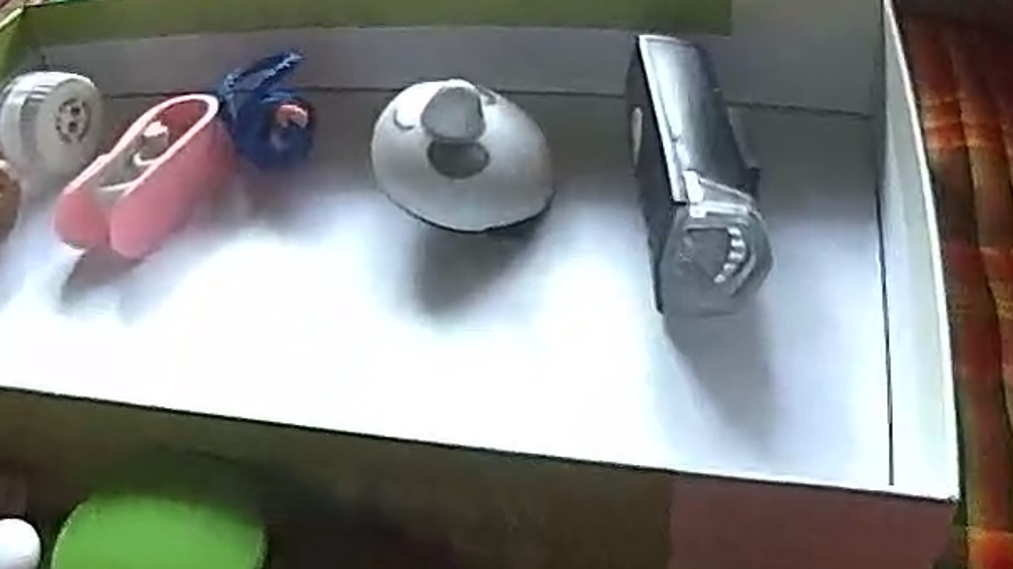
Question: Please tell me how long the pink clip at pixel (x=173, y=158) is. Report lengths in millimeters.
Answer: 47

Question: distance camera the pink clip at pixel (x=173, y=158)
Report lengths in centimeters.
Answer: 23.0

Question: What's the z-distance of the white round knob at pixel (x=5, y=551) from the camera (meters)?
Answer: 0.142

